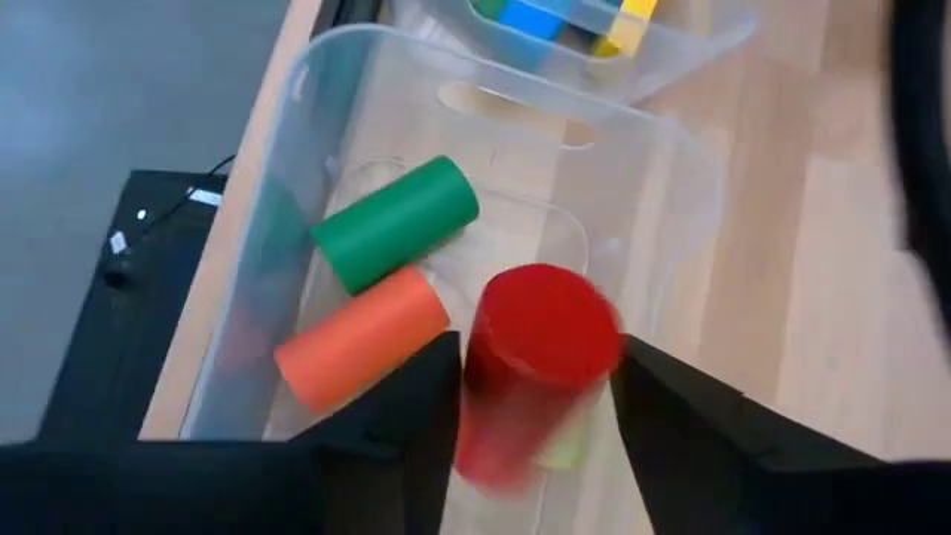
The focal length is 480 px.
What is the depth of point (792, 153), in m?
0.263
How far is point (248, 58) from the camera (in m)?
1.002
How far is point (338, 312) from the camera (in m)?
0.177
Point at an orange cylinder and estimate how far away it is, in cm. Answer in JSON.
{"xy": [361, 338], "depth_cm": 17.4}
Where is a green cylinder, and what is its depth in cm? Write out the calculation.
Pixel: (396, 222)
Edge pixels: (328, 263), (470, 184)
Span in pixels = √((470 - 328)² + (263 - 184)²) = 162 px
Physical span ≈ 6.0 cm
Distance from the camera = focal length · physical span / span in pixels = 480 · 6.0 / 162 = 17.8 cm
